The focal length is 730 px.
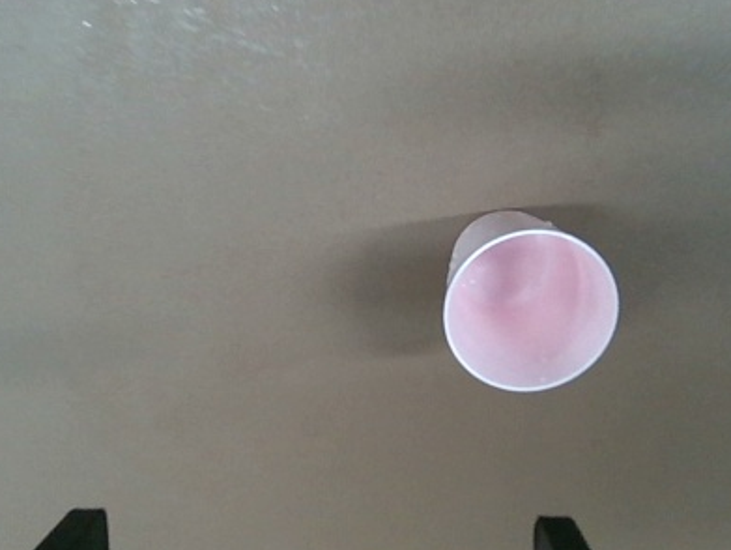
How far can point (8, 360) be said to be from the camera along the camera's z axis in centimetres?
42.6

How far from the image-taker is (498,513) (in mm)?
452

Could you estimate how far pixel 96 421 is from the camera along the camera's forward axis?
1.435 feet

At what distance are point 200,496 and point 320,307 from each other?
0.149 metres

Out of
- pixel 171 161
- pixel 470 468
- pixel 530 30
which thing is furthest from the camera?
pixel 470 468

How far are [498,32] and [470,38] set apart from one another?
0.56 inches

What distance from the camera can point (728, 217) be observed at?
0.390 m

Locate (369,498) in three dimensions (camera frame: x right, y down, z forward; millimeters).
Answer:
(2, 139, 451)

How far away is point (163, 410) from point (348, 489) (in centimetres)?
12.3

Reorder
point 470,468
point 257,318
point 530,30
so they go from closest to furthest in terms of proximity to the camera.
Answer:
point 530,30 → point 257,318 → point 470,468

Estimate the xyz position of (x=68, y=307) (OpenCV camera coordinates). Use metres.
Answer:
(-0.170, 0.019, 0.415)

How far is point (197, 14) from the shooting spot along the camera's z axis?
0.364 meters

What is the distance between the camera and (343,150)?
0.384 m

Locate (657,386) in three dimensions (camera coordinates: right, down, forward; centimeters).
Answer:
(17.1, 6.5, 42.2)

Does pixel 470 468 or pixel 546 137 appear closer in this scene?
pixel 546 137

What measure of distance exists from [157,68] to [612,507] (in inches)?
14.56

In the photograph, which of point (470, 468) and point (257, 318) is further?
point (470, 468)

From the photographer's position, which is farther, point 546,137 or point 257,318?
point 257,318

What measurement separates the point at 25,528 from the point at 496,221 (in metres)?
0.356

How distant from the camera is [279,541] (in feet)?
1.515

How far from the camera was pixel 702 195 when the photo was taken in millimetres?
387

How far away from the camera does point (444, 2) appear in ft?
1.181
